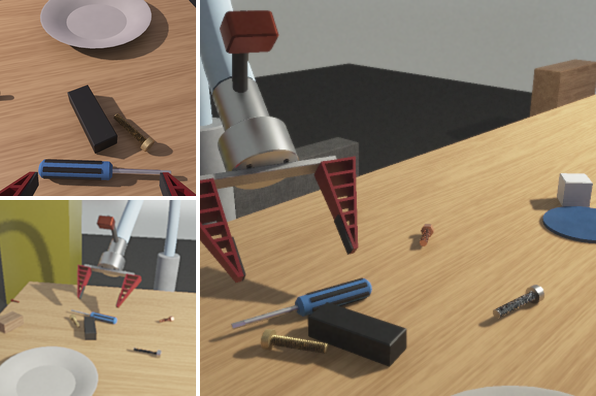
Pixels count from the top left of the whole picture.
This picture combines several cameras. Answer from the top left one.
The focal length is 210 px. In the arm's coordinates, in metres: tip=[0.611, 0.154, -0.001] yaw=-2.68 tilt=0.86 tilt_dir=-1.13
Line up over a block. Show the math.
Block: at (92, 119)
Going straight down, the gripper lands at: (100, 191)
Offset right in the picture ≈ -0.010 m
Offset up in the picture ≈ 0.065 m
Picture right, in the arm's axes = (cos(yaw), sin(yaw)) = (cos(-2.68), sin(-2.68)) = (-0.895, -0.445)
Picture up, in the arm's axes = (-sin(yaw), cos(yaw)) = (0.445, -0.895)
Move = offset right × picture right + offset up × picture up = -0.010 × (-0.895, -0.445) + 0.065 × (0.445, -0.895) = (0.038, -0.054) m
New position = tip + move = (0.611, 0.154) + (0.038, -0.054) = (0.649, 0.100) m
Length of the move = √(0.038² + (-0.054)²) = 0.066 m
Lined up before the move (within 0.02 m)? 0.066 ≥ 0.02, so no
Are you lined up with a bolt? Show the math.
Bolt: at (135, 133)
Going straight down, the gripper lands at: (100, 191)
Offset right in the picture ≈ 0.035 m
Offset up in the picture ≈ 0.054 m
Picture right, in the arm's axes = (cos(yaw), sin(yaw)) = (cos(-2.68), sin(-2.68)) = (-0.895, -0.445)
Picture up, in the arm's axes = (-sin(yaw), cos(yaw)) = (0.445, -0.895)
Move = offset right × picture right + offset up × picture up = 0.035 × (-0.895, -0.445) + 0.054 × (0.445, -0.895) = (-0.007, -0.064) m
New position = tip + move = (0.611, 0.154) + (-0.007, -0.064) = (0.604, 0.090) m
Length of the move = √((-0.007)² + (-0.064)²) = 0.064 m
Lined up (within 0.02 m)? 0.064 ≥ 0.02, so no
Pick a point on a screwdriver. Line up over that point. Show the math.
Screwdriver: at (86, 169)
Going straight down, the gripper lands at: (100, 191)
Offset right in the picture ≈ -0.012 m
Offset up in the picture ≈ 0.014 m
Picture right, in the arm's axes = (cos(yaw), sin(yaw)) = (cos(-2.68), sin(-2.68)) = (-0.895, -0.445)
Picture up, in the arm's axes = (-sin(yaw), cos(yaw)) = (0.445, -0.895)
Move = offset right × picture right + offset up × picture up = -0.012 × (-0.895, -0.445) + 0.014 × (0.445, -0.895) = (0.017, -0.007) m
New position = tip + move = (0.611, 0.154) + (0.017, -0.007) = (0.628, 0.147) m
Length of the move = √(0.017² + (-0.007)²) = 0.018 m
Lined up before the move (within 0.02 m)? 0.018 < 0.02, so yes
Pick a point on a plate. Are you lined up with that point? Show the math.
Plate: at (95, 21)
Going straight down, the gripper lands at: (100, 191)
Offset right in the picture ≈ -0.017 m
Offset up in the picture ≈ 0.261 m
Picture right, in the arm's axes = (cos(yaw), sin(yaw)) = (cos(-2.68), sin(-2.68)) = (-0.895, -0.445)
Picture up, in the arm's axes = (-sin(yaw), cos(yaw)) = (0.445, -0.895)
Move = offset right × picture right + offset up × picture up = -0.017 × (-0.895, -0.445) + 0.261 × (0.445, -0.895) = (0.131, -0.226) m
New position = tip + move = (0.611, 0.154) + (0.131, -0.226) = (0.742, -0.072) m
Length of the move = √(0.131² + (-0.226)²) = 0.261 m
Lined up (within 0.02 m)? 0.261 ≥ 0.02, so no
